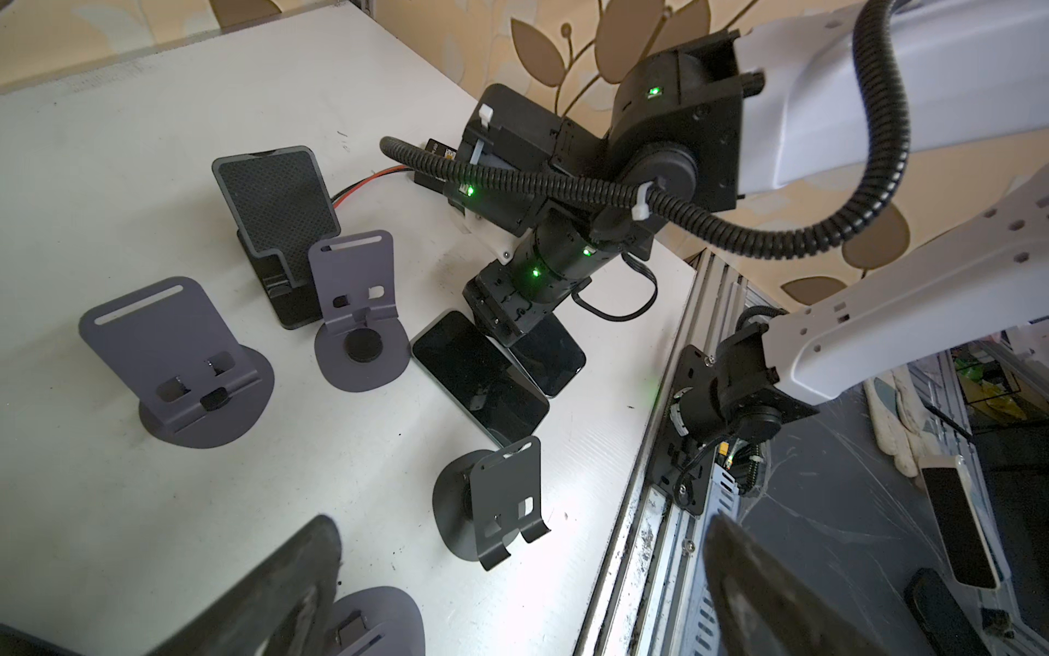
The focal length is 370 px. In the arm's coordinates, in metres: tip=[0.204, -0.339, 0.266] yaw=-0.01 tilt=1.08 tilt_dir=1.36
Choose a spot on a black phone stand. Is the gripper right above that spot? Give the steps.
Black phone stand: at (486, 488)
Going straight down, the gripper lands at: (414, 565)
Error right in the image ≈ 0.032 m
Error up in the image ≈ 0.040 m
Image right, in the arm's axes = (cos(yaw), sin(yaw)) = (cos(-0.01), sin(-0.01)) = (1.000, -0.010)
Image up, in the arm's axes = (-sin(yaw), cos(yaw)) = (0.010, 1.000)
Move = error right × image right + error up × image up = 0.032 × (1.000, -0.010) + 0.040 × (0.010, 1.000) = (0.032, 0.040) m
Target = tip + move = (0.204, -0.339) + (0.032, 0.040) = (0.236, -0.299) m
Length of the move = √(0.032² + 0.040²) = 0.051 m
Lined up (within 0.02 m)? 0.051 ≥ 0.02, so no
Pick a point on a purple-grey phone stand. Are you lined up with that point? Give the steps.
Purple-grey phone stand: at (158, 333)
Going straight down, the gripper lands at: (414, 565)
Error right in the image ≈ -0.180 m
Error up in the image ≈ 0.108 m
Image right, in the arm's axes = (cos(yaw), sin(yaw)) = (cos(-0.01), sin(-0.01)) = (1.000, -0.010)
Image up, in the arm's axes = (-sin(yaw), cos(yaw)) = (0.010, 1.000)
Move = error right × image right + error up × image up = -0.180 × (1.000, -0.010) + 0.108 × (0.010, 1.000) = (-0.179, 0.110) m
Target = tip + move = (0.204, -0.339) + (-0.179, 0.110) = (0.025, -0.229) m
Length of the move = √((-0.179)² + 0.110²) = 0.210 m
Lined up (within 0.02 m)? 0.210 ≥ 0.02, so no
